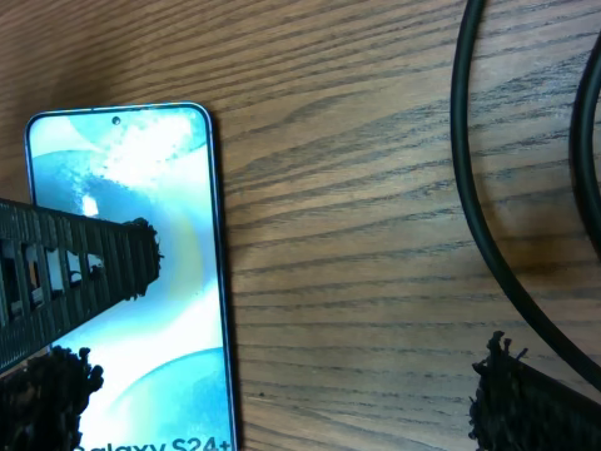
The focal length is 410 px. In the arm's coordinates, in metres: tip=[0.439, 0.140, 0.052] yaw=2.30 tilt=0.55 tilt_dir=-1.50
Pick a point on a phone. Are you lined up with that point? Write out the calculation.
Phone: pixel (122, 158)
Going straight down, the gripper lands at: (358, 303)
Gap right in the picture ≈ -0.097 m
Gap up in the picture ≈ 0.053 m
Picture right, in the arm's axes = (cos(yaw), sin(yaw)) = (cos(2.30), sin(2.30)) = (-0.666, 0.746)
Picture up, in the arm's axes = (-sin(yaw), cos(yaw)) = (-0.746, -0.666)
Move = gap right × picture right + gap up × picture up = -0.097 × (-0.666, 0.746) + 0.053 × (-0.746, -0.666) = (0.025, -0.108) m
Target = tip + move = (0.439, 0.140) + (0.025, -0.108) = (0.464, 0.032) m
Length of the move = √(0.025² + (-0.108)²) = 0.111 m
Lined up (within 0.02 m)? 0.111 ≥ 0.02, so no
